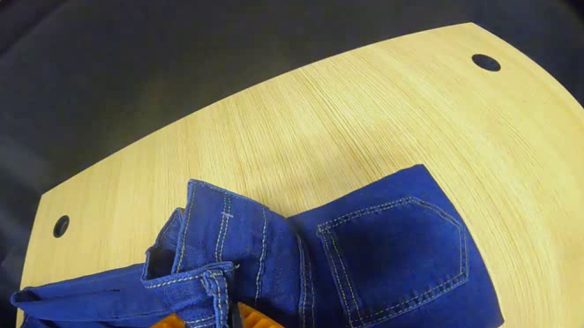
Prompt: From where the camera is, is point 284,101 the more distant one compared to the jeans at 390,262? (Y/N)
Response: Y

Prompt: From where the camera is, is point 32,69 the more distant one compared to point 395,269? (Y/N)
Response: Y

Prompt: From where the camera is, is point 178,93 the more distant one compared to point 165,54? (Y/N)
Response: Y

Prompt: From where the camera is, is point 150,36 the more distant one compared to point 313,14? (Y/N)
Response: N

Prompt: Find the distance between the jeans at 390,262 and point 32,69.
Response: About 474 millimetres

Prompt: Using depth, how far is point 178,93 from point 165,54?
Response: About 85 millimetres

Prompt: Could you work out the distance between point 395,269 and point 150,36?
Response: About 384 millimetres

